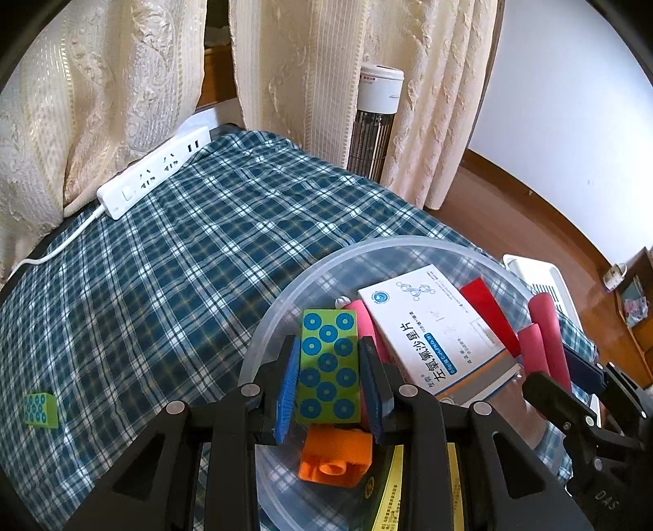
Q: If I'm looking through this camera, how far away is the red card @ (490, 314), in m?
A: Somewhere near 0.137 m.
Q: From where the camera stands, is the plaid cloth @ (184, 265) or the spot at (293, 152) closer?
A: It's the plaid cloth @ (184, 265).
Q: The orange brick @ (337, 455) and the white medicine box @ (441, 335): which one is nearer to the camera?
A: The orange brick is closer to the camera.
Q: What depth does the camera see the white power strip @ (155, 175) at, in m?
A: Around 0.262 m.
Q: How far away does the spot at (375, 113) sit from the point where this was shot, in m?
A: I'd estimate 0.435 m.
